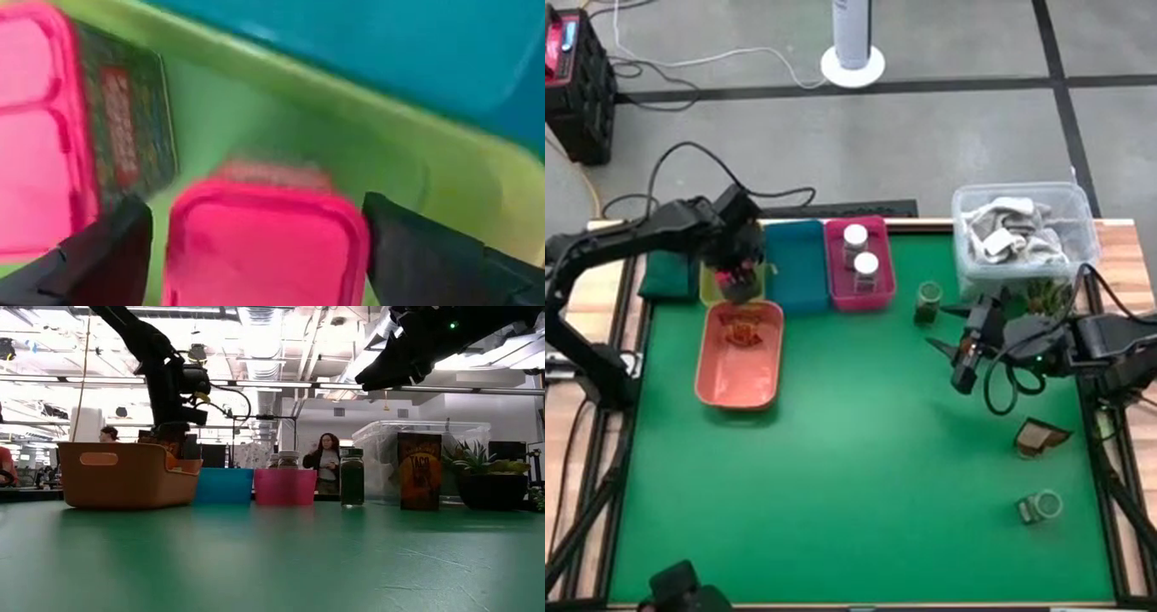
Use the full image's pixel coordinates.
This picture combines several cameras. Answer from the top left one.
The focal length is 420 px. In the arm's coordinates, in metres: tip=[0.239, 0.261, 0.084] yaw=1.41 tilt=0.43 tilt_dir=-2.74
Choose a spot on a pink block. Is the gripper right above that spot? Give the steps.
Pink block: at (264, 274)
Spot straight below the gripper: (253, 217)
Gap right in the picture ≈ 0.006 m
Gap up in the picture ≈ -0.009 m
Picture right, in the arm's axes = (cos(yaw), sin(yaw)) = (cos(1.41), sin(1.41)) = (0.160, 0.987)
Picture up, in the arm's axes = (-sin(yaw), cos(yaw)) = (-0.987, 0.160)
Move = gap right × picture right + gap up × picture up = 0.006 × (0.160, 0.987) + (-0.009) × (-0.987, 0.160) = (0.010, 0.004) m
New position = tip + move = (0.239, 0.261) + (0.010, 0.004) = (0.249, 0.265) m
Distance to move = √(0.010² + 0.004²) = 0.011 m
Lined up (within 0.02 m)? 0.011 < 0.02, so yes
